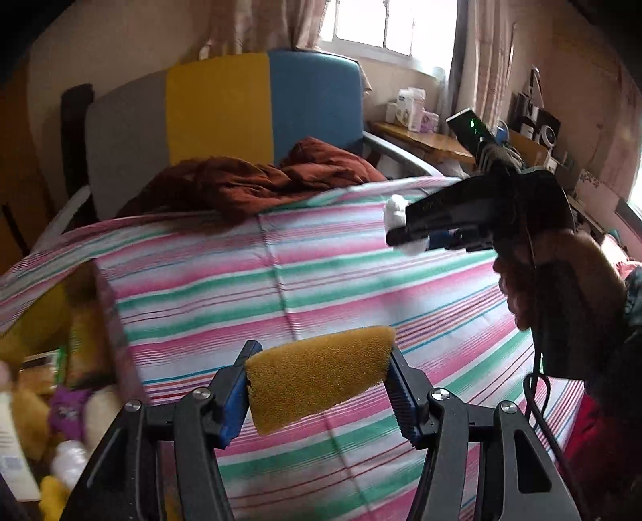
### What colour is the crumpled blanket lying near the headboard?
Reddish brown.

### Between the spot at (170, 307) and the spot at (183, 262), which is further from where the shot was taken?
The spot at (183, 262)

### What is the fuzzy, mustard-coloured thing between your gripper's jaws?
It looks like a piece of soft, fuzzy cloth or a sponge.

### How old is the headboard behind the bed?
Can't tell from the photo.

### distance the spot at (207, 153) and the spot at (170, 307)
0.724 m

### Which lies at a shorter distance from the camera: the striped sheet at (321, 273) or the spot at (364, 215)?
The striped sheet at (321, 273)

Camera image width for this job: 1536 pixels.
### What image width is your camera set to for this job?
The camera image width is set to 1536 pixels.

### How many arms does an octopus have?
An octopus has eight arms.

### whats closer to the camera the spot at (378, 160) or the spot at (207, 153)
The spot at (207, 153)

